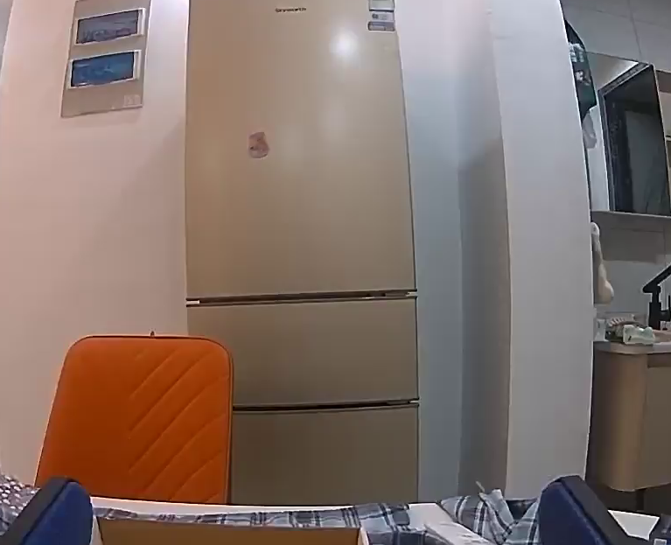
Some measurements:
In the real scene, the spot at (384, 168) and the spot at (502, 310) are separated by 48 cm, point to point.
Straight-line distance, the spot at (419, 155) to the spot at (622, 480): 120 cm.
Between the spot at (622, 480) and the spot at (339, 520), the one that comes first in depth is the spot at (339, 520).
